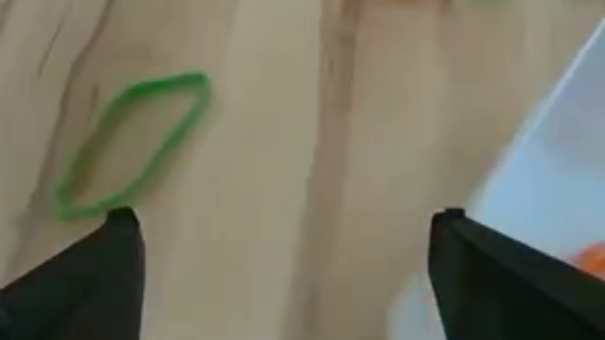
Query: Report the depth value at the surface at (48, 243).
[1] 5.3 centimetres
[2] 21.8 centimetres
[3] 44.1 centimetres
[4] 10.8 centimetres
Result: [2]
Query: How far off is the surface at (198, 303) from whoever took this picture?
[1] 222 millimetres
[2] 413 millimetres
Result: [1]
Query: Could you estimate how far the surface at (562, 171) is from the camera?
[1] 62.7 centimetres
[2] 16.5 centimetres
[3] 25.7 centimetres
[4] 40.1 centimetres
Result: [3]
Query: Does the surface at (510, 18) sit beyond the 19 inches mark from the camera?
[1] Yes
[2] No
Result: [2]
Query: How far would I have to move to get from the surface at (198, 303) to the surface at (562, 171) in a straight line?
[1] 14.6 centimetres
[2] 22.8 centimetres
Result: [1]
